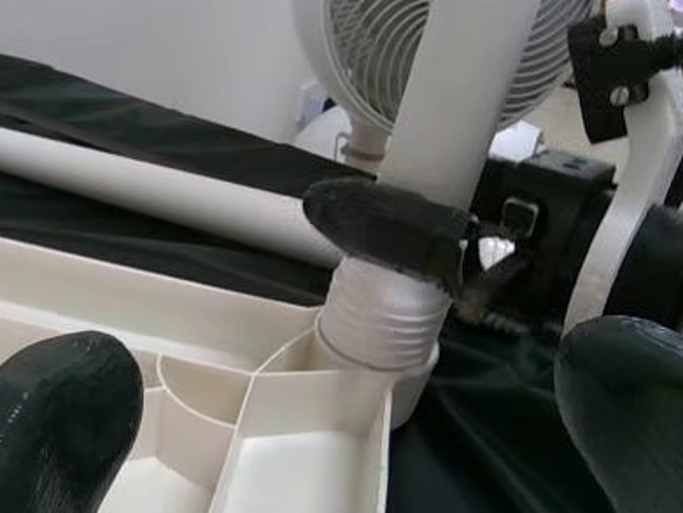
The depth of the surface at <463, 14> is 24.2 centimetres.
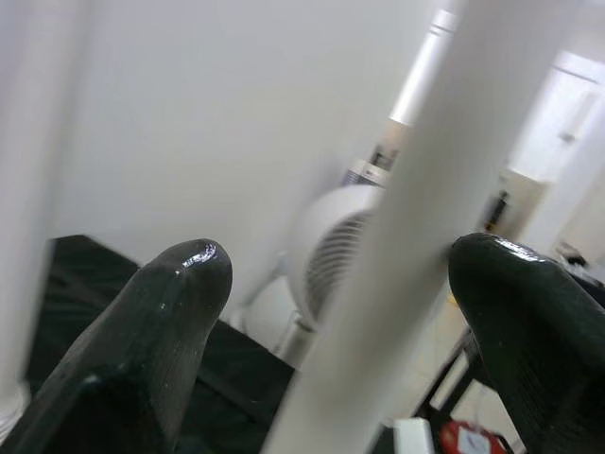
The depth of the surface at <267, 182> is 86.4 centimetres.
